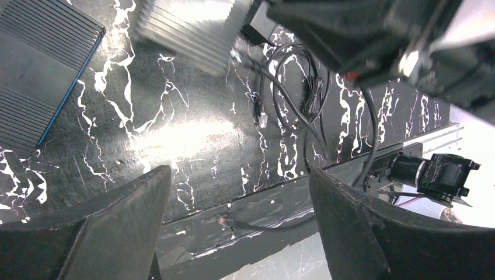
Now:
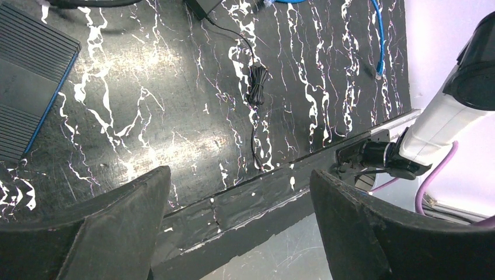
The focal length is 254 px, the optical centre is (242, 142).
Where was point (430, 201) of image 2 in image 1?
[454, 221]
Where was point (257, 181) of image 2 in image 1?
[278, 188]
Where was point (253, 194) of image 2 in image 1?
[272, 202]
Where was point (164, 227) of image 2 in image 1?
[176, 229]
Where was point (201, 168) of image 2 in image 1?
[221, 172]
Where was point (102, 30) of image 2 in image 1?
[129, 14]
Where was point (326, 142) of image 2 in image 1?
[354, 152]
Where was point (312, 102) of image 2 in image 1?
[346, 109]
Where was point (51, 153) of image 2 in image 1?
[66, 145]
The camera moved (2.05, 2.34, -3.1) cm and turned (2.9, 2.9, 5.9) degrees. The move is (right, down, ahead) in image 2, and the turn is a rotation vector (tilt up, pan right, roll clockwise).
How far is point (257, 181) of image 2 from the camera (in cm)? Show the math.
Same point in image 1: (278, 188)
Lens distortion: small
Without the rotation = (278, 188) rotated by (-2.9, -2.9, -5.9) degrees = (270, 198)
Shift in y = 198 − 181 = 17 px
Pixels from centre = 198 − 142 = 56 px
Depth = (focal length × move down − pixels from centre × move ahead) / shift = (254 × 2.34 − 56 × (-3.1)) / 17 = (594.36 − (-173.6)) / 17 = 767.96 / 17 = 45.2 cm
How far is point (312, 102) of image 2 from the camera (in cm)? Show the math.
Same point in image 1: (346, 109)
Lens distortion: small
Without the rotation = (346, 109) rotated by (-2.9, -2.9, -5.9) degrees = (328, 113)
Shift in x = 328 − 312 = 16 px
Pixels from centre = 328 − 242 = 86 px
Depth = (focal length × move right − pixels from centre × move ahead) / shift = (254 × 2.05 − 86 × (-3.1)) / 16 = (520.7 − (-266.6)) / 16 = 787.3 / 16 = 49.2 cm
